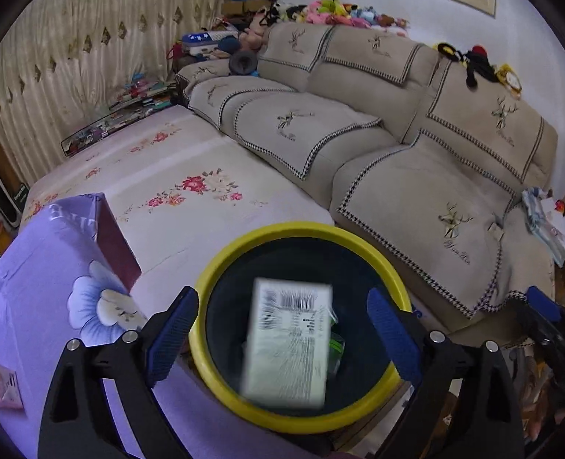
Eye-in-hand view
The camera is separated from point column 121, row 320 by 5.9in.
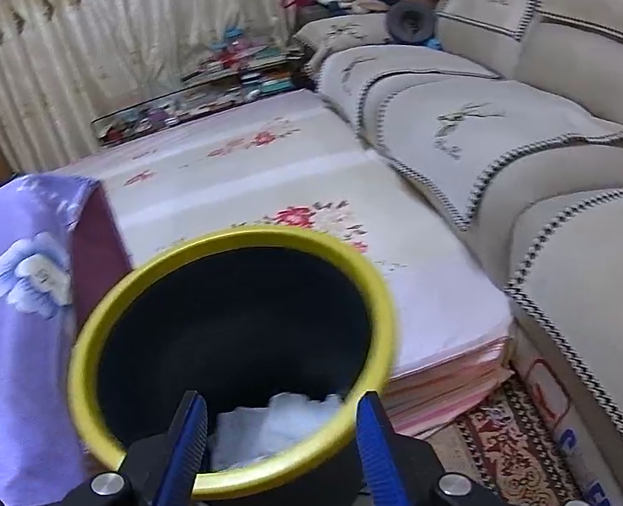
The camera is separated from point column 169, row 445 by 3.4in.
